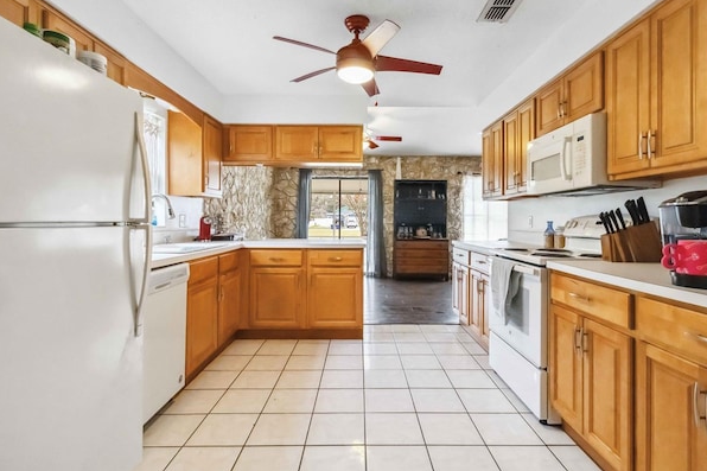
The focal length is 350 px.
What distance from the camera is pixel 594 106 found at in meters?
2.08

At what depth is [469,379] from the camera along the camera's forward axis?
99.1 inches

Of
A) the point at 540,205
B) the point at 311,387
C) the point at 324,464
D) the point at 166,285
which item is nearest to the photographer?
the point at 324,464

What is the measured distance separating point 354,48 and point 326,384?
223 centimetres

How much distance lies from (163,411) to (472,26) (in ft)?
10.2

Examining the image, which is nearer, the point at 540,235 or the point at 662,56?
the point at 662,56

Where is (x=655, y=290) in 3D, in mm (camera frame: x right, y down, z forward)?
(1060, 192, 1223)

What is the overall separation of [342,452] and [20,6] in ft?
8.09

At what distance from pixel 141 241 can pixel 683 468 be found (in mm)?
2105

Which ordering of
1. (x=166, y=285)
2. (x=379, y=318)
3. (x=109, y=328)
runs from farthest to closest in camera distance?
(x=379, y=318)
(x=166, y=285)
(x=109, y=328)

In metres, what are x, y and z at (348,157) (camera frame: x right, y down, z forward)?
(-0.05, -0.81, 3.63)

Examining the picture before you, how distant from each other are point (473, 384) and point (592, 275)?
1233 millimetres

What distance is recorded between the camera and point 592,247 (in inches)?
96.2

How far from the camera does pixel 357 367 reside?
2.73m

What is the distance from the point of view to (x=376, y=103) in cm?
399

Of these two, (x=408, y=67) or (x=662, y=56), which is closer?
(x=662, y=56)

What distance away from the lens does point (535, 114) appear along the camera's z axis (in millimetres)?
2805

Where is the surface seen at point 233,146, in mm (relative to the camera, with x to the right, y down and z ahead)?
(-1280, -947, 3731)

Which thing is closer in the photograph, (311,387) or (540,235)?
(311,387)

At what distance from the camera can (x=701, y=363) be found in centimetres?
106

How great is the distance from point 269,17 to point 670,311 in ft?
8.34

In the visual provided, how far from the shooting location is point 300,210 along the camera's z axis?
23.9 ft

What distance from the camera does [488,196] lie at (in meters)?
3.86
